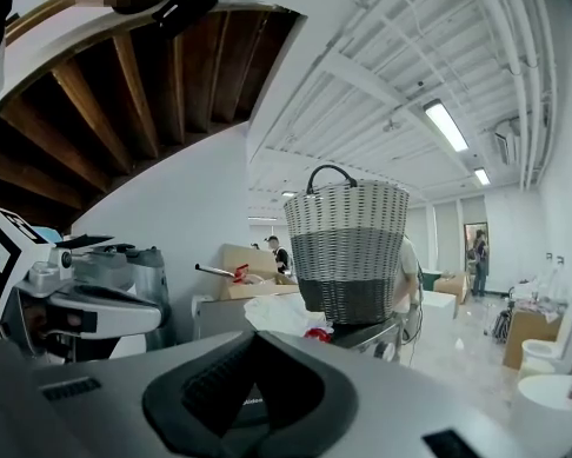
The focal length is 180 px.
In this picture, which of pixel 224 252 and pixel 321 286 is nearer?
pixel 321 286

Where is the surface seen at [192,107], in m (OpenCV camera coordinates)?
(-0.736, -1.041, 1.199)

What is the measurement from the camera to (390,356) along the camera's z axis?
39.8 cm

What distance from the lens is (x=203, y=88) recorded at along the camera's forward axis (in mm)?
1028

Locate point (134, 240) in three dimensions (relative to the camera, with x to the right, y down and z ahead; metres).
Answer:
(-1.335, 0.082, 1.216)

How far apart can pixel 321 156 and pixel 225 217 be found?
7.152 ft

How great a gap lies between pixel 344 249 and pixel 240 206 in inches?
57.99

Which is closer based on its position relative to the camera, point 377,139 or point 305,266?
point 305,266

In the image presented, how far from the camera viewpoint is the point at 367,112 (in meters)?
1.907

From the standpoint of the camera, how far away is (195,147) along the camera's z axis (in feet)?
5.079

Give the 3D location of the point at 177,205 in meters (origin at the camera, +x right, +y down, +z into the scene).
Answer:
(-1.003, -0.238, 1.444)

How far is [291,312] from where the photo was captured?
19.86 inches

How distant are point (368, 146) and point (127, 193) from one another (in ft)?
10.845

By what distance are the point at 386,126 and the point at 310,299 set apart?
198.6 cm

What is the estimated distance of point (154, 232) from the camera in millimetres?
1321

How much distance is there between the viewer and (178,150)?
1.420 meters

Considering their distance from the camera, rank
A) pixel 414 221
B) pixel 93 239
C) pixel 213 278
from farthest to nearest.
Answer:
pixel 414 221
pixel 213 278
pixel 93 239

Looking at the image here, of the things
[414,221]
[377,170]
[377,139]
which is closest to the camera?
[377,139]

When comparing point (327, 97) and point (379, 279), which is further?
point (327, 97)

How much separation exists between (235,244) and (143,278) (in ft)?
3.252

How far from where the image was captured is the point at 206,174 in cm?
160.7

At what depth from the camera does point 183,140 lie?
1.394 m

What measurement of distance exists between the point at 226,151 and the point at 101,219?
55.26 inches
